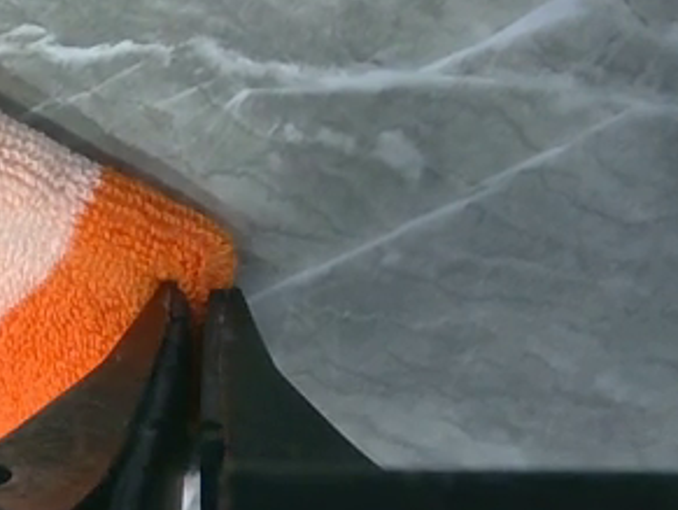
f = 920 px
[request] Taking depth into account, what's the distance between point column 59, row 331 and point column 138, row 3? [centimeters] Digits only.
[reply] 5.7
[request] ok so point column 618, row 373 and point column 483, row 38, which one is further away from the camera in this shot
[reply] point column 618, row 373
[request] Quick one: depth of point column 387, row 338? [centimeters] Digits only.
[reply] 15.6
